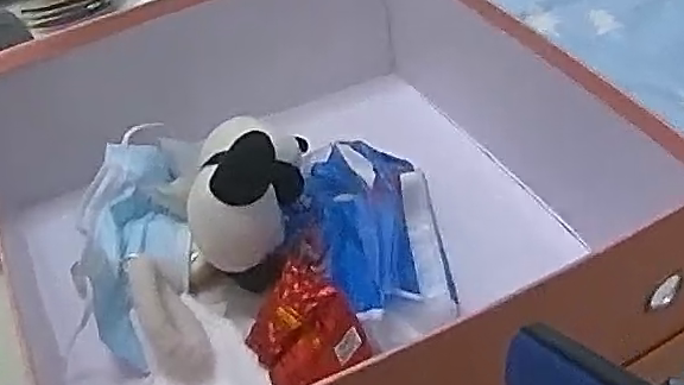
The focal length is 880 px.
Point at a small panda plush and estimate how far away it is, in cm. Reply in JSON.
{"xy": [247, 177], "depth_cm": 45.7}
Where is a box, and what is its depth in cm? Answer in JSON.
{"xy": [577, 215], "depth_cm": 48.3}
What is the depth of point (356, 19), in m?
0.638
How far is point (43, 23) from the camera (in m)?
0.827
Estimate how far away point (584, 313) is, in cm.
33.6
